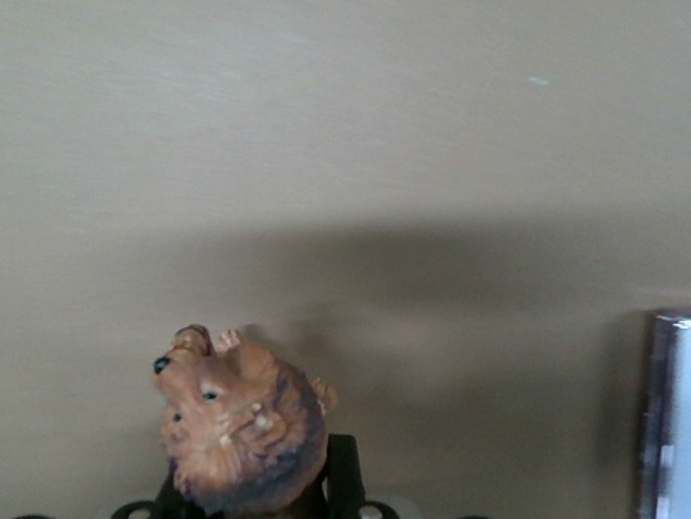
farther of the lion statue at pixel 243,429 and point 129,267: Point 129,267
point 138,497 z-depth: 198 millimetres
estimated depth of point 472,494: 204 millimetres
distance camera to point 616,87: 186 millimetres
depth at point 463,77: 182 millimetres
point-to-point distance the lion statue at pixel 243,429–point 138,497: 110 millimetres
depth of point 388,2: 177 millimetres
